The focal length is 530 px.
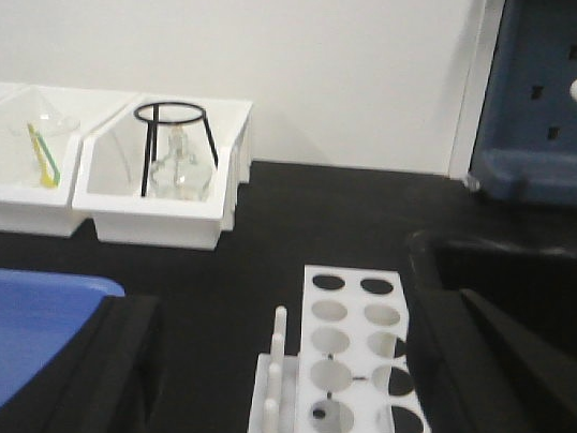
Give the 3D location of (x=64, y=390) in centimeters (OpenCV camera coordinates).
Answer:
(-3.5, 2.7, 8.5)

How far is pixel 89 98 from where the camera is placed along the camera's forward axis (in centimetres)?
73.0

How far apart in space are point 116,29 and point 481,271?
1.923 ft

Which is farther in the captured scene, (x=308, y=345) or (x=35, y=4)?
(x=35, y=4)

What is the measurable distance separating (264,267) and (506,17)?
1.468 ft

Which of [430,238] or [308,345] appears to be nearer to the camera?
[308,345]

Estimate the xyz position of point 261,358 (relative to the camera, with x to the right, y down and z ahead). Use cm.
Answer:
(-2.2, 11.6, 43.9)

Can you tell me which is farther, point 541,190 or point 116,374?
point 541,190

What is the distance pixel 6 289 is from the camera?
46.8 cm

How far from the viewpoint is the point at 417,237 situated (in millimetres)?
632

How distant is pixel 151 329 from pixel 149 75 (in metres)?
0.731

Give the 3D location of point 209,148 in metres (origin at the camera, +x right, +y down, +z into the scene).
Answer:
(-0.097, -0.083, 0.644)

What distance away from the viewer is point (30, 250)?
0.566m

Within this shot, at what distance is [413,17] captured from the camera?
0.704 metres

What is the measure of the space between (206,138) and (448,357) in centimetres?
57.0

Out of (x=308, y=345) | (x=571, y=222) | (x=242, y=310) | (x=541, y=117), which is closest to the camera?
(x=308, y=345)

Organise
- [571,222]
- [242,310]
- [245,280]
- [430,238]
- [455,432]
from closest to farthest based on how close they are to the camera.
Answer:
[455,432]
[242,310]
[245,280]
[430,238]
[571,222]

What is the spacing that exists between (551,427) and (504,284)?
573mm

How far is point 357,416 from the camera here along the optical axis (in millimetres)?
278

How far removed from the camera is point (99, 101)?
73.0cm

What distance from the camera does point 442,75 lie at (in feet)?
2.414

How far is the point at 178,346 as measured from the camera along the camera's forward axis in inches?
17.82

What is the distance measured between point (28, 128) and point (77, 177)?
0.110m
